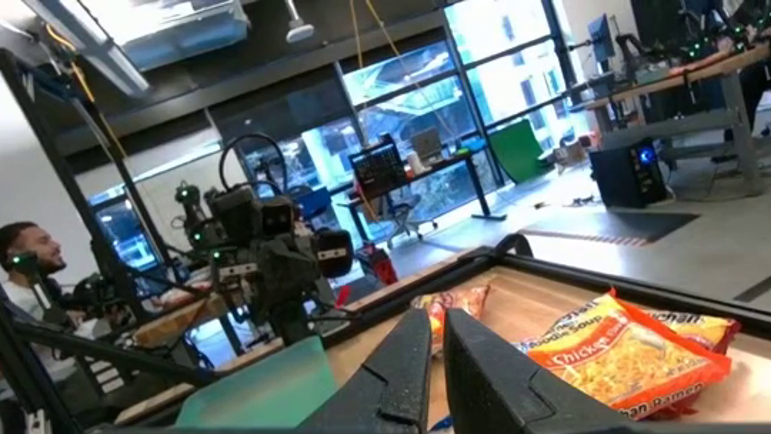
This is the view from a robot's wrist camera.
Tell me how much farther the gripper must advance to line up with the orange maruchan noodle packet located at column 617, row 354. Tell me briefly.
8.4 inches in the pointing direction.
Looking at the wrist camera feed, what's the up/down separation between the orange maruchan noodle packet located at column 617, row 354 and the gripper's pointing line? Tell me briefly.
You need 5.5 inches down.
sideways move needed to align with the orange maruchan noodle packet located at column 617, row 354? Tell me briefly.
6.1 inches to the right.
